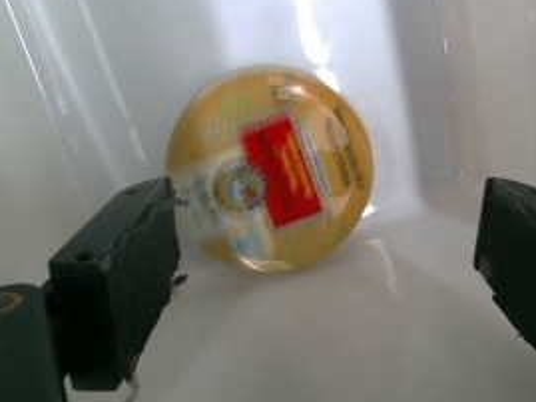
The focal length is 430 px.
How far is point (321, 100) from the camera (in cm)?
14.7
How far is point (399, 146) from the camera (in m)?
0.18
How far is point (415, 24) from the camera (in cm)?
16.6
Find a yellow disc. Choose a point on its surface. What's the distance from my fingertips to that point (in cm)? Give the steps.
Where the fingertips would meet: at (326, 206), depth ~ 11.2 cm
Yellow disc: at (269, 168), depth ~ 15.0 cm
Forward = object depth - fingertip depth = 15.0 - 11.2 = 3.8 cm
Right of the fingertips ~ -1.6 cm
Down from the fingertips ~ -1.1 cm
Straight-line distance = sqrt(forward**2 + right**2 + down**2) = sqrt(3.8**2 + (-1.6)**2 + (-1.1)**2) = 4.3 cm
